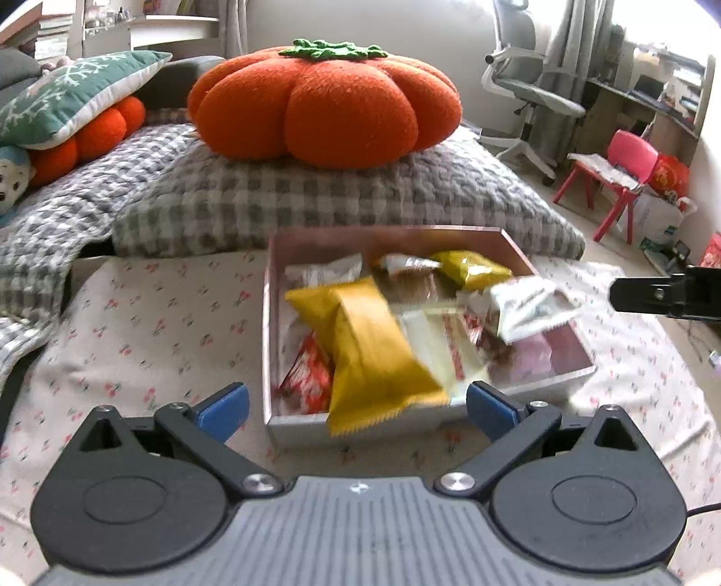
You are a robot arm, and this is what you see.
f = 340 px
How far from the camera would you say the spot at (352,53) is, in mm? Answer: 327
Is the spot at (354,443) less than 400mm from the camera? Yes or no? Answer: Yes
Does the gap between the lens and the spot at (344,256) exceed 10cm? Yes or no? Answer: Yes
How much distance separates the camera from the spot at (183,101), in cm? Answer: 57.5
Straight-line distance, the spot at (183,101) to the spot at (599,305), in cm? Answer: 86.9
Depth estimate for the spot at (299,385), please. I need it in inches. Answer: 8.2
